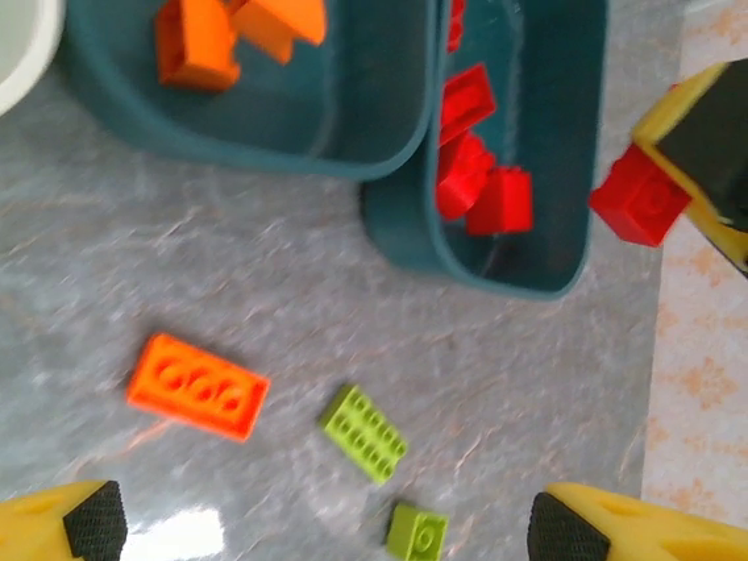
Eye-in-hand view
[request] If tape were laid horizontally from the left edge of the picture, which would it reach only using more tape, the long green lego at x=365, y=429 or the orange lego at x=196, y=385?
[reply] The long green lego.
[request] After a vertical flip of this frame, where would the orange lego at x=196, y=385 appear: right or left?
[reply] Left.
